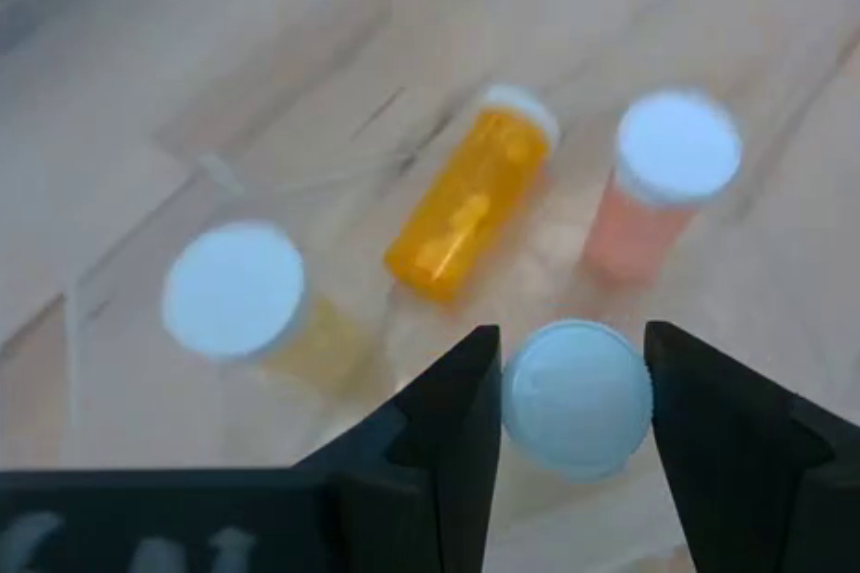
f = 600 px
In this photo, the way the orange bottle seen at (461,202) must go, left or right, to reach the yellowish bottle seen at (252,300) is left.
Compared with the orange bottle seen at (461,202), the yellowish bottle seen at (252,300) is, in distance from the camera, closer.
Moving the yellowish bottle seen at (252,300) over to the white-capped medicine bottle seen at (574,396) requires a horizontal shift in the frame to the right.
toward the white-capped medicine bottle seen at (574,396), the camera-relative depth direction for the orange bottle seen at (461,202): closer
In the image, the yellowish bottle seen at (252,300) is, relative to the paler pinkish bottle seen at (655,185), on the left.
Vertical direction in the photo, the yellowish bottle seen at (252,300) to the white-capped medicine bottle seen at (574,396): down.
Vertical direction in the photo, the paler pinkish bottle seen at (655,185) to the yellowish bottle seen at (252,300): down.
the on-screen vertical direction for getting the white-capped medicine bottle seen at (574,396) to the orange bottle seen at (461,202) is up
